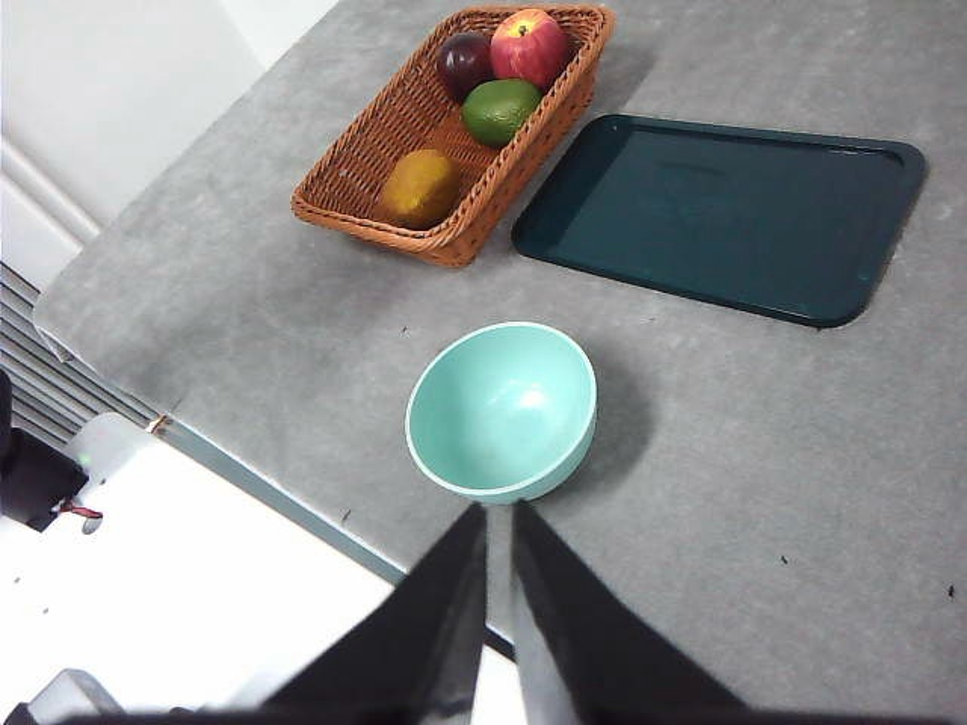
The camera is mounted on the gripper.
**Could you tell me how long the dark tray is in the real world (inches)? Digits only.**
10.7

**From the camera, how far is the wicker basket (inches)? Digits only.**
24.9

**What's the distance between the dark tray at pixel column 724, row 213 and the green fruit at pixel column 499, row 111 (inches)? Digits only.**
8.2

